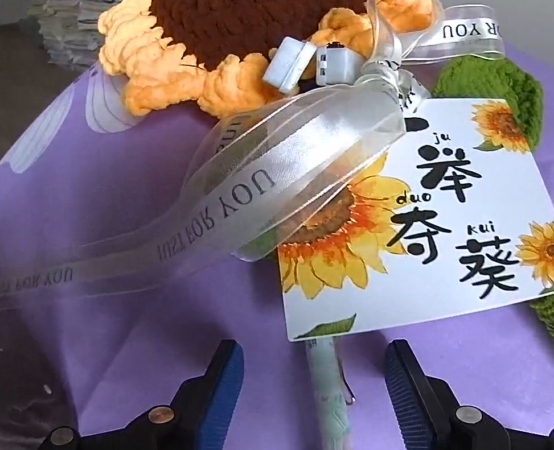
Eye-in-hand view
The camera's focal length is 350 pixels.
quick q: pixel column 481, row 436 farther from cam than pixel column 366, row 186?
nope
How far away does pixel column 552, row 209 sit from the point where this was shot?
10.5 cm
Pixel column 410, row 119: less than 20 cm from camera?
yep
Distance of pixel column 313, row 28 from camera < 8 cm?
nope
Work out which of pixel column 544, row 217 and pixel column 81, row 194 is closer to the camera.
pixel column 544, row 217
